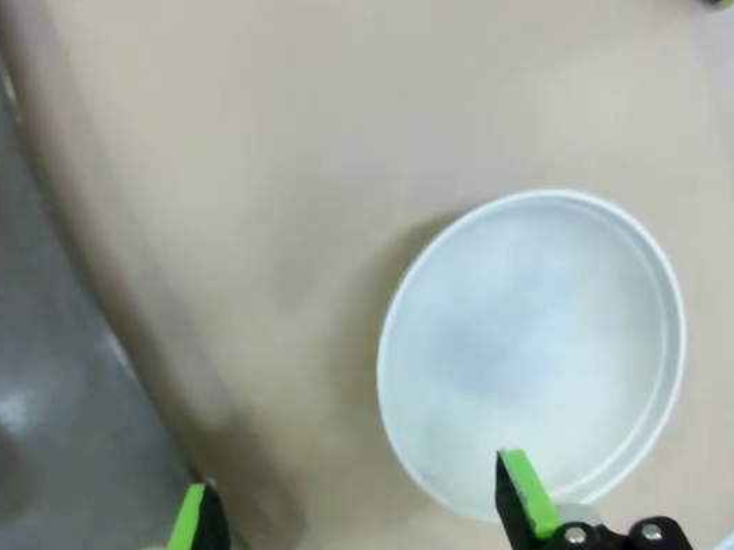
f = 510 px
### How far away from the viewer does the bowl located at (532,338) sit?
197 mm

### How much distance separates the camera from the point at (155,514)?
183 mm

### Estimate the true distance between the point at (235,145) and the bowl located at (532,338).
142 mm

### i need the depth for the point at (344,58)
199 mm

